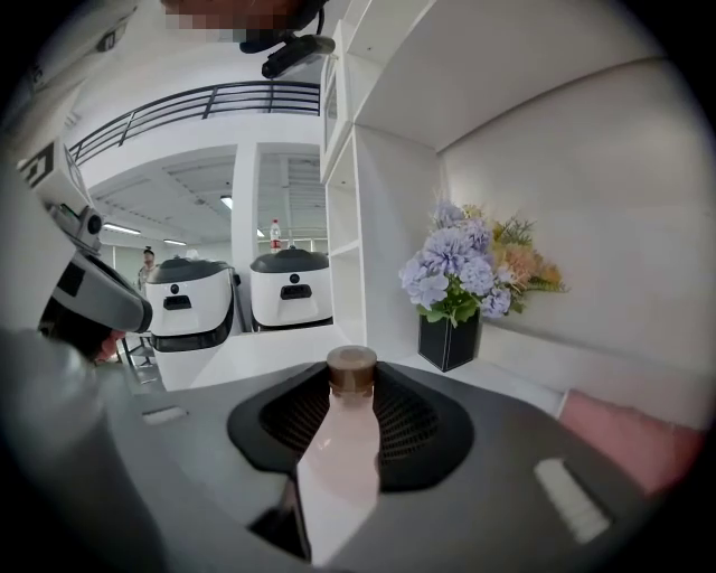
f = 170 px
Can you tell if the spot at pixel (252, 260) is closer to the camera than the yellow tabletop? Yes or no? This image doesn't seem to have a yellow tabletop in it.
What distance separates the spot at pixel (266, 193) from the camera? 260.8 centimeters
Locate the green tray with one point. I can't find the green tray in this picture.
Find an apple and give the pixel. I don't see the apple anywhere in the frame.
